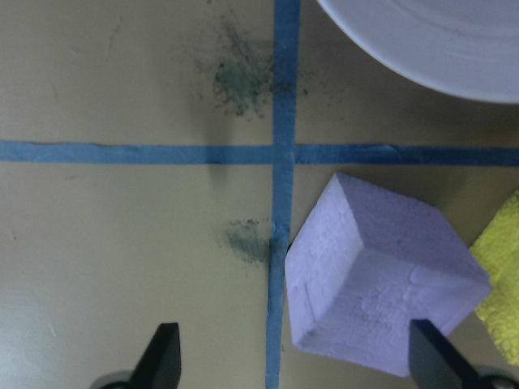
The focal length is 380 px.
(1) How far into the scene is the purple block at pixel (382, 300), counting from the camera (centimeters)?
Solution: 14.3 centimetres.
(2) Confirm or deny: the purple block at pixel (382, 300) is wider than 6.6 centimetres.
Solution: Yes.
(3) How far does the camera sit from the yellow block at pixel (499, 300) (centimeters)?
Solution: 17.7 centimetres.
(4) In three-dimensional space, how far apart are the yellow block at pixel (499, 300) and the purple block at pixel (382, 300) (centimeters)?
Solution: 7.6 centimetres.
